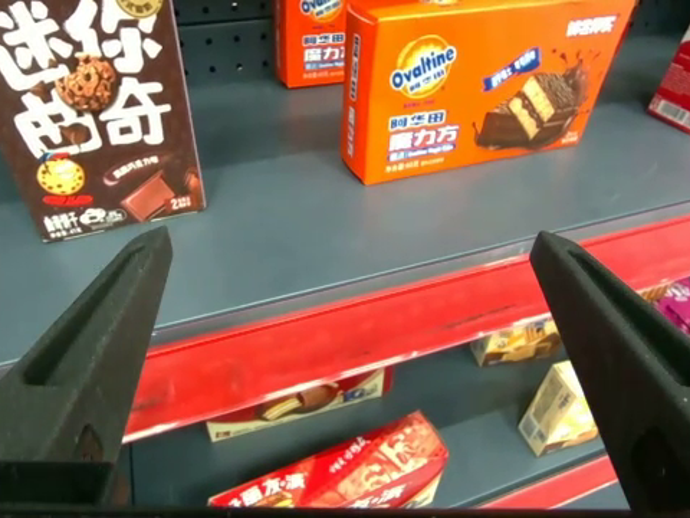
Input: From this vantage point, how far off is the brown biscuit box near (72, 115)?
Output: 222 mm
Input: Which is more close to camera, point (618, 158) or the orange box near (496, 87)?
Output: the orange box near (496, 87)
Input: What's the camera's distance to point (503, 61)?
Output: 296 mm
